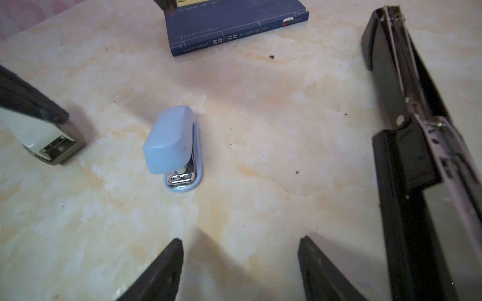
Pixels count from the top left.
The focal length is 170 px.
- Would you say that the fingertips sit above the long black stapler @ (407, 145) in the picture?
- No.
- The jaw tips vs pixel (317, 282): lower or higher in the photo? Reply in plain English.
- In the photo, the jaw tips appear higher than pixel (317, 282).
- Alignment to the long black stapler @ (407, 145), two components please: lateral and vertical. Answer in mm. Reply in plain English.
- Shift it 103 mm to the right and 44 mm up.
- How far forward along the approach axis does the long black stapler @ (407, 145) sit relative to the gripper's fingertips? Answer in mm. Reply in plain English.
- That'd be 30 mm.
